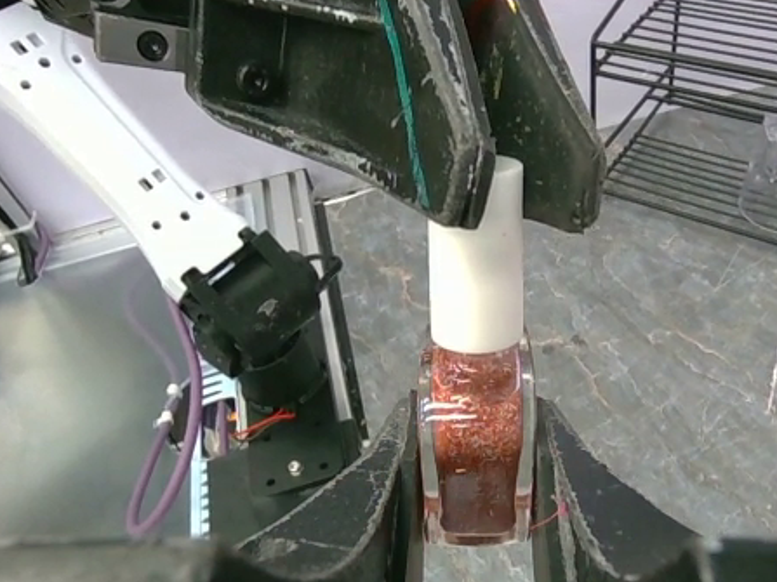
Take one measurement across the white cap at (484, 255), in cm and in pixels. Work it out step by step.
Actual size: about 1.5 cm
Opposite edges: (430, 256), (522, 255)
Size in pixels = sqrt((522 - 430)^2 + (256 - 255)^2) = 92 px
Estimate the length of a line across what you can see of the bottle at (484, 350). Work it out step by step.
Actual size: about 1.8 cm
Opposite edges: (426, 350), (529, 350)
Size in pixels = 529 - 426 = 103 px
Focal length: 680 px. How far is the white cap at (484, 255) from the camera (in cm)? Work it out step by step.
Distance from the camera = focal length * actual size / size in pixels = 680 * 1.5 / 92 = 11.1 cm
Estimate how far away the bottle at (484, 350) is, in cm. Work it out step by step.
Distance from the camera = focal length * actual size / size in pixels = 680 * 1.8 / 103 = 11.9 cm
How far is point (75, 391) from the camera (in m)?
0.587
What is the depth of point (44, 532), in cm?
49.7
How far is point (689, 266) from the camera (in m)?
0.604
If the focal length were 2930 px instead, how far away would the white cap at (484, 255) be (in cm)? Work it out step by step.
Distance from the camera = focal length * actual size / size in pixels = 2930 * 1.5 / 92 = 47.8 cm
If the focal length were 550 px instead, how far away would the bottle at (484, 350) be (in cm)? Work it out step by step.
Distance from the camera = focal length * actual size / size in pixels = 550 * 1.8 / 103 = 9.6 cm
